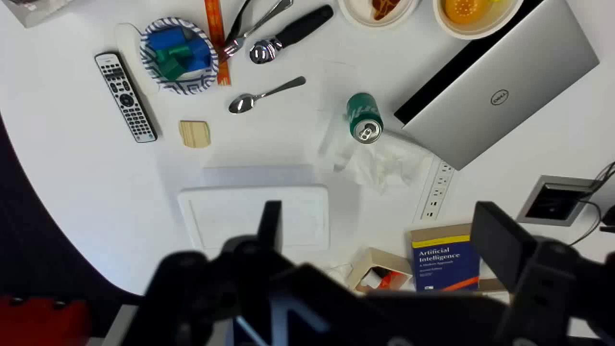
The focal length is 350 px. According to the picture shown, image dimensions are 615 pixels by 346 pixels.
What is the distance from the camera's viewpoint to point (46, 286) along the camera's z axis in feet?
8.708

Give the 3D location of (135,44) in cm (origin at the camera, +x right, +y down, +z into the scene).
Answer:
(-35.3, -26.2, 71.1)

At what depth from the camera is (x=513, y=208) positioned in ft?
3.139

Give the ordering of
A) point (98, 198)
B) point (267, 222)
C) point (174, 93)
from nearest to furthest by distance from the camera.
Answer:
point (267, 222) < point (174, 93) < point (98, 198)

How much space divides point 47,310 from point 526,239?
3.364 m

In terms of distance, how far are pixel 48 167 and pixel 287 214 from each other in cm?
62.4

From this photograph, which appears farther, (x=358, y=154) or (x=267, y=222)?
(x=358, y=154)

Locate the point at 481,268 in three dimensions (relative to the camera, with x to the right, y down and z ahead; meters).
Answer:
(0.529, 0.292, 1.093)

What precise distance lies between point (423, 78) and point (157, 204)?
748 mm

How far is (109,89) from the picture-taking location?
74.1 cm

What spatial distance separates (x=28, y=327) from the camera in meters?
2.499

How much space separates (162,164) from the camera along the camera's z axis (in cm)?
88.5

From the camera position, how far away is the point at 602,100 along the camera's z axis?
0.771 m

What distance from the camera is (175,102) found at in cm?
78.5

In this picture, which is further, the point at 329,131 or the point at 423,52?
the point at 329,131

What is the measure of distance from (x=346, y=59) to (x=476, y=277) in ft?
2.611

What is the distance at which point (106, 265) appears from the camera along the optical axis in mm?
1120

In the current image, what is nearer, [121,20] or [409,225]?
[121,20]

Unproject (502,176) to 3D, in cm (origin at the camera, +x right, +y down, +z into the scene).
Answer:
(48.8, 0.4, 89.5)

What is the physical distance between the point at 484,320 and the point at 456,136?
770 millimetres

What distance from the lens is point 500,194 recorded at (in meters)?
0.930

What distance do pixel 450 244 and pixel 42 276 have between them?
289.8 cm

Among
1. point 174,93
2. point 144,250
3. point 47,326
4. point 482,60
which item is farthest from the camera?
point 47,326
